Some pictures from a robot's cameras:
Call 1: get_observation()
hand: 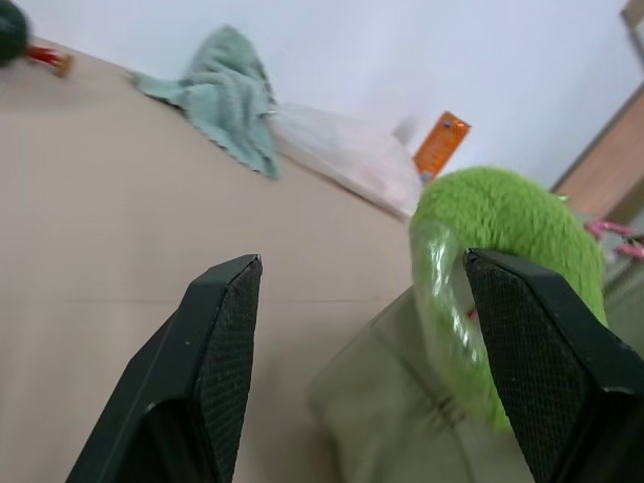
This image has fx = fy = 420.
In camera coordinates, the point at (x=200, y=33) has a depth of 52 centimeters.
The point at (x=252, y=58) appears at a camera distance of 54 centimeters.
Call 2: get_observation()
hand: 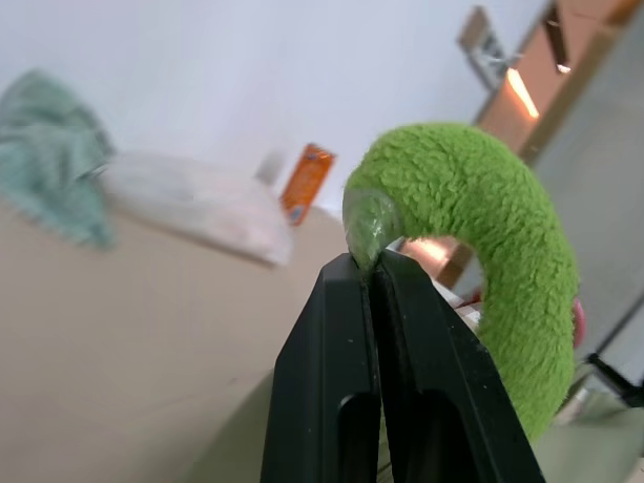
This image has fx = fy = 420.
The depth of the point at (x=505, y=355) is 9 centimeters.
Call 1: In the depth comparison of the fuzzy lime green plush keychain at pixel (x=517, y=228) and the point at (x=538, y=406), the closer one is the point at (x=538, y=406).
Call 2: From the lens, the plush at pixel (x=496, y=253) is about 10 centimeters away.
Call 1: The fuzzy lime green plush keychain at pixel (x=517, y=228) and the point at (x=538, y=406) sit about 5 centimeters from each other.
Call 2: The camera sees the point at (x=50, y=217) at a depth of 38 centimeters.
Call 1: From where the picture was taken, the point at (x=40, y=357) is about 17 centimeters away.
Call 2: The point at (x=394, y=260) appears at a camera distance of 9 centimeters.
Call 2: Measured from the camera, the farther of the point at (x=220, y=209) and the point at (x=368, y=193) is the point at (x=220, y=209).
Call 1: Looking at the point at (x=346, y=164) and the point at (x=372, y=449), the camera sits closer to the point at (x=372, y=449).
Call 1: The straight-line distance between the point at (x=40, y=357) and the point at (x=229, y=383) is 14 centimeters.
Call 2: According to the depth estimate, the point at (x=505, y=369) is 9 centimeters from the camera.
